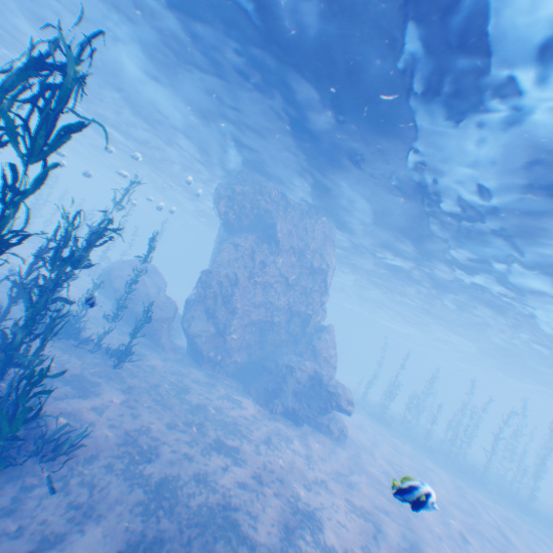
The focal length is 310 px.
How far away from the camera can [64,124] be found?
3532 cm

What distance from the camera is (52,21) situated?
1588 centimetres

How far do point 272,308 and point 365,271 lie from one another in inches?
576

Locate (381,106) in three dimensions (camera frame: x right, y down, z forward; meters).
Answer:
(3.61, -5.80, 10.47)

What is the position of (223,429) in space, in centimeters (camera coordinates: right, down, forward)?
(-203, 593, 1226)

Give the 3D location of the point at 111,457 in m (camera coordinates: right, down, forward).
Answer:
(-4.24, 4.67, 8.23)

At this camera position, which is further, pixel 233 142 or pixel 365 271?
pixel 365 271

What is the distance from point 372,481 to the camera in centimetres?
1464

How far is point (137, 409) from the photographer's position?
1063 cm

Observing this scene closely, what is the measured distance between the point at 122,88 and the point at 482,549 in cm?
3005

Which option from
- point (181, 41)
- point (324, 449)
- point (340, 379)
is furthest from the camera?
point (340, 379)

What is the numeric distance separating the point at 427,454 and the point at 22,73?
112 ft

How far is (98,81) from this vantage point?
65.5ft

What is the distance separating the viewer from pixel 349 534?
31.2 ft

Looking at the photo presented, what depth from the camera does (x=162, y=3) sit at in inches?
432

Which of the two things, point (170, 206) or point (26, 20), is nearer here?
point (26, 20)

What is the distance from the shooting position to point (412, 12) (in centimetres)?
730

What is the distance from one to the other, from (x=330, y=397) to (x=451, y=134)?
13.4m

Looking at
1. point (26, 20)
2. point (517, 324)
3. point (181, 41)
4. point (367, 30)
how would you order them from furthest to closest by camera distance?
point (517, 324)
point (26, 20)
point (181, 41)
point (367, 30)

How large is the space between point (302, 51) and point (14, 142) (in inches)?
339

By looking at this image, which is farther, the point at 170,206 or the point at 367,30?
the point at 170,206

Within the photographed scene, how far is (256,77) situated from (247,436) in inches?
562

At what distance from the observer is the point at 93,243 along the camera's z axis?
773 centimetres
